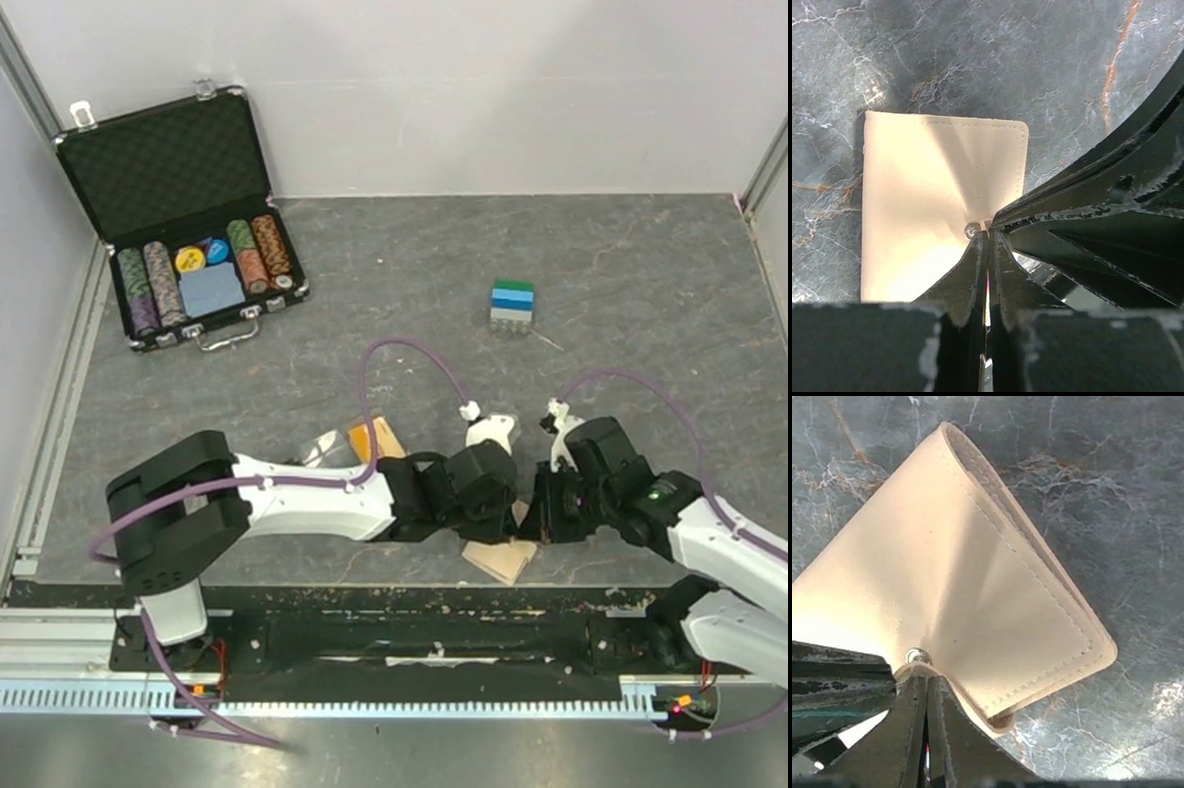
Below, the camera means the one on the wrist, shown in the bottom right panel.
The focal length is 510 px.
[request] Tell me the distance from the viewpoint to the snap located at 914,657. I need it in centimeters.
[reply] Looks like 15.2 cm.
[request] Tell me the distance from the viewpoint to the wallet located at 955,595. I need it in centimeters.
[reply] Looks like 14.4 cm.
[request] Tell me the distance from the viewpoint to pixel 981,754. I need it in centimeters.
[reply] Looks like 8.7 cm.
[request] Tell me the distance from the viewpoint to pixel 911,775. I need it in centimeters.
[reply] Looks like 7.5 cm.
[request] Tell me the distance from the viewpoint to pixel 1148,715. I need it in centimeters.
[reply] Looks like 15.0 cm.
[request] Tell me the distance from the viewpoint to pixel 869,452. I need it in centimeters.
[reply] Looks like 15.9 cm.
